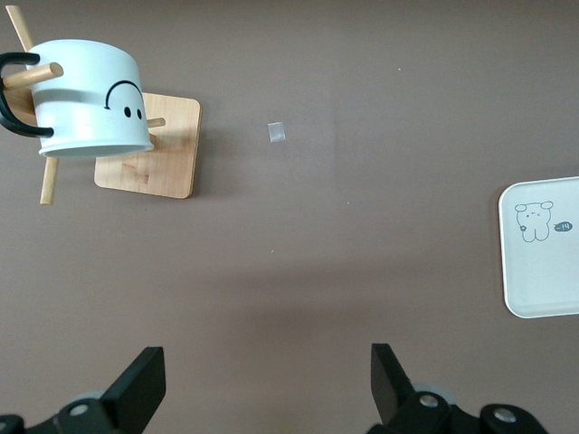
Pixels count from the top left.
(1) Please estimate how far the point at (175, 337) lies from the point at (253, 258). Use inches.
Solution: 8 inches.
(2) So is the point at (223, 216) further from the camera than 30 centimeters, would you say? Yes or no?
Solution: Yes.
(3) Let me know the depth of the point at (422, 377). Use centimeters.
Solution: 58 centimeters.
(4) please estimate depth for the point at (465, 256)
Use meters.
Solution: 0.56 meters.
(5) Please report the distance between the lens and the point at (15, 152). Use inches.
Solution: 23 inches.
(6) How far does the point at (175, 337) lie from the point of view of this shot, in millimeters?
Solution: 595 millimeters.
